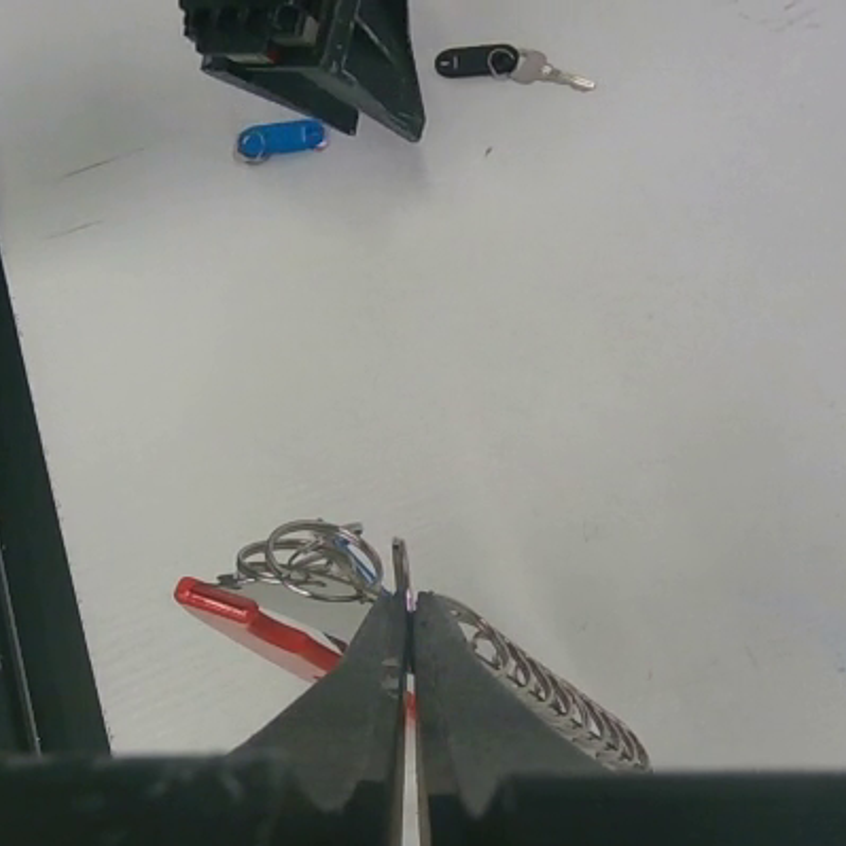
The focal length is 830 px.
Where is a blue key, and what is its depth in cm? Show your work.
Position in the image: (300, 136)
Edge pixels: (235, 147), (325, 135)
Size in the image = sqrt((325 - 235)^2 + (147 - 135)^2) = 91 px
True size ≈ 5.1 cm
Distance from the camera = focal length * true size / size in the image = 830 * 5.1 / 91 = 46.5 cm
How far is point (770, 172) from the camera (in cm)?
43.7
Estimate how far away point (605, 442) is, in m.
0.386
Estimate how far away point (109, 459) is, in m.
0.397
